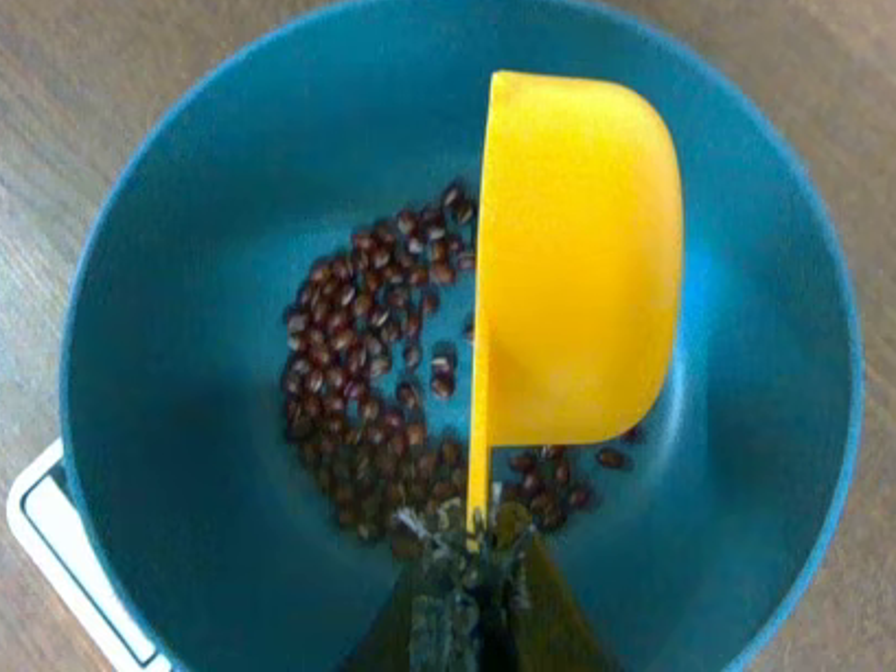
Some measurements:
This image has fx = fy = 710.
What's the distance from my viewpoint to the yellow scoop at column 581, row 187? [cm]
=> 10.8 centimetres
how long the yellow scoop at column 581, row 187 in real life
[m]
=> 0.059 metres
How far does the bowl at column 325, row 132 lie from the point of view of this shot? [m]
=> 0.193 metres
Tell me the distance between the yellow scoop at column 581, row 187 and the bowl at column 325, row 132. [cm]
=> 10.7 centimetres
